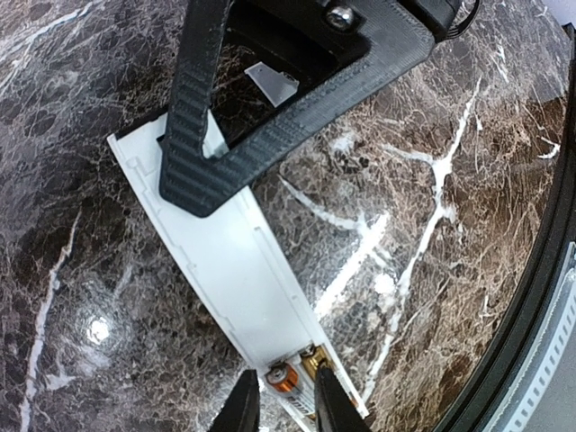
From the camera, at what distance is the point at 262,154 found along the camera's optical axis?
0.249ft

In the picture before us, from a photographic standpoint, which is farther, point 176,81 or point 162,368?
point 162,368

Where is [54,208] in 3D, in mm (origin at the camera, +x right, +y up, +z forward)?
(-107, 4, 120)

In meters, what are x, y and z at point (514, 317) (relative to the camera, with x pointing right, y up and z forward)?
(0.175, -0.075, 0.177)

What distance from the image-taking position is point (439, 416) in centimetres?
15.6

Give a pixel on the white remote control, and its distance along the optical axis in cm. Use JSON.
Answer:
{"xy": [226, 261], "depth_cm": 8.8}

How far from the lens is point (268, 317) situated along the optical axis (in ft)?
0.314

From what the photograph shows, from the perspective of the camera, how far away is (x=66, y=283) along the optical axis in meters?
0.118

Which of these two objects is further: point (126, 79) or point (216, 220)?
point (126, 79)

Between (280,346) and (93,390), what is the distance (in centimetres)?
10.1

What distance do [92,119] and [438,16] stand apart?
0.486 feet

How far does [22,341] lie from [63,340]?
26 millimetres

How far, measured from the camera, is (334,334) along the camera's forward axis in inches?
5.69

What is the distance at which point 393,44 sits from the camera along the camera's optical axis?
0.063 metres

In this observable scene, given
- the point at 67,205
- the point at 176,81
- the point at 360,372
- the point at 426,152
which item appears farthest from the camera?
the point at 426,152

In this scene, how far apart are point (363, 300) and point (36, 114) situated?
196mm

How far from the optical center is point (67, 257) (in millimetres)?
119

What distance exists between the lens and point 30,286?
0.371 ft
